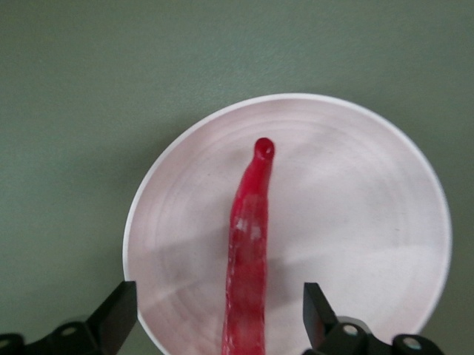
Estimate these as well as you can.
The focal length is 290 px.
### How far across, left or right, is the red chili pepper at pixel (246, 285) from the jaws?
1.4 cm to the right

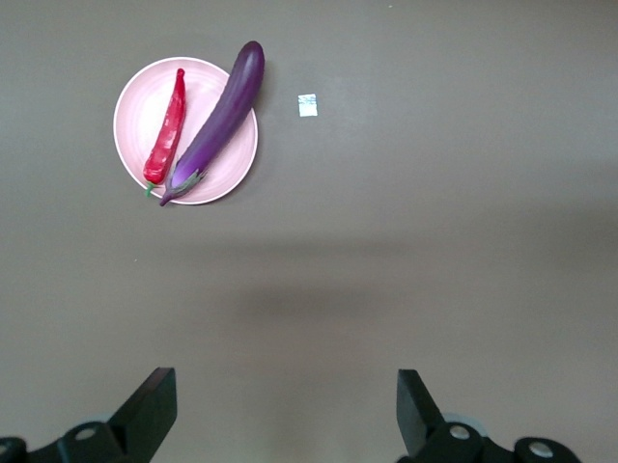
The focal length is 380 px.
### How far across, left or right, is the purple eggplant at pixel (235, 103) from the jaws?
8.9 cm to the left

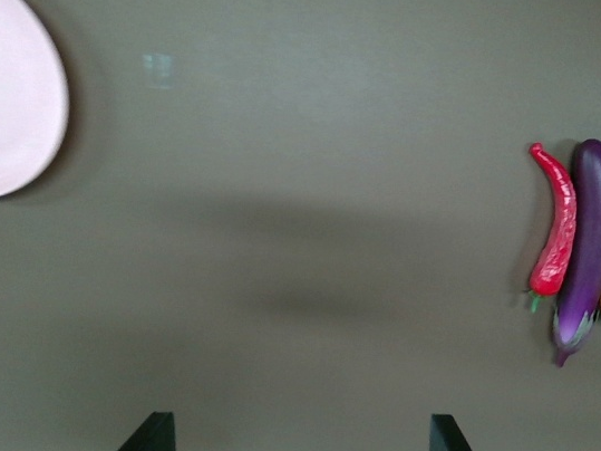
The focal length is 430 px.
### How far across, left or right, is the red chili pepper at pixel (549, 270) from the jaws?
24.1 cm to the right

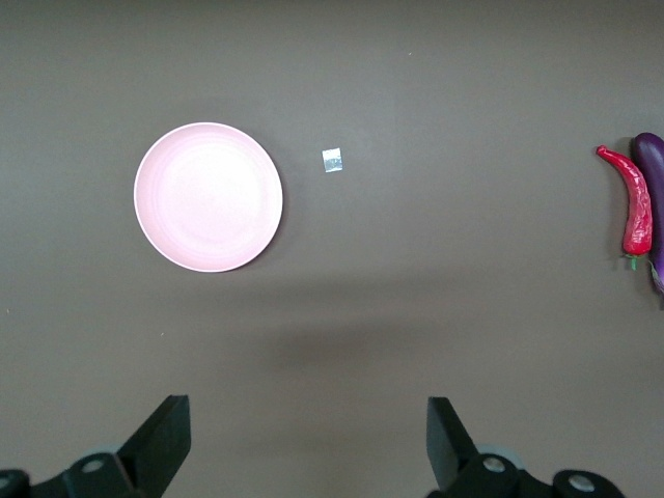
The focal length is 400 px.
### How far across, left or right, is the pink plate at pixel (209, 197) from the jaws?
16.4 cm to the left

